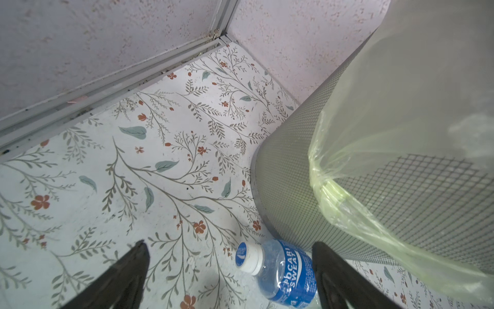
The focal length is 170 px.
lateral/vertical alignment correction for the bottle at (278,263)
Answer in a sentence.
Adjust 49 millimeters to the right and 104 millimeters down.

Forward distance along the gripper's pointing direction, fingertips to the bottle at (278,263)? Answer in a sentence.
It's 59 millimeters.

